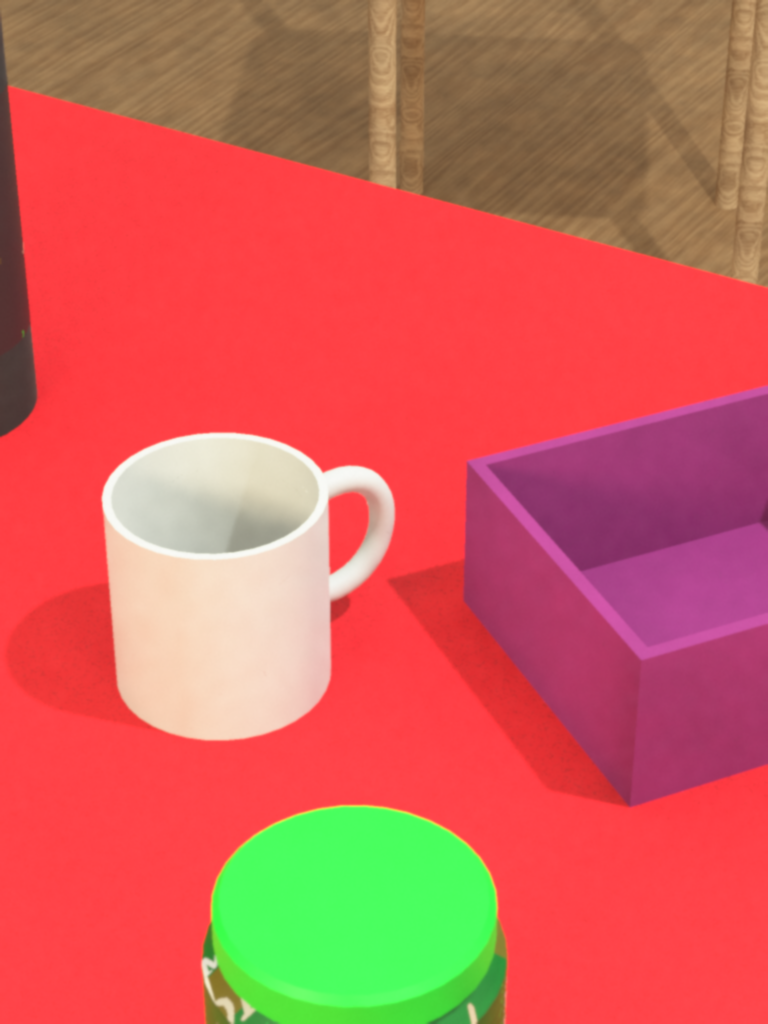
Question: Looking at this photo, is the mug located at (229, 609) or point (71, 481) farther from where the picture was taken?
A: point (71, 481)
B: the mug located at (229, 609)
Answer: A: point (71, 481)

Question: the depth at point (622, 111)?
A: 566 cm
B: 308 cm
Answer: B: 308 cm

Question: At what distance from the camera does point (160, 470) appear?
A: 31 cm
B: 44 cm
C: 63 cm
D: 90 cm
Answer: D: 90 cm

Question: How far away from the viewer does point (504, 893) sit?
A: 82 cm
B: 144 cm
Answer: A: 82 cm

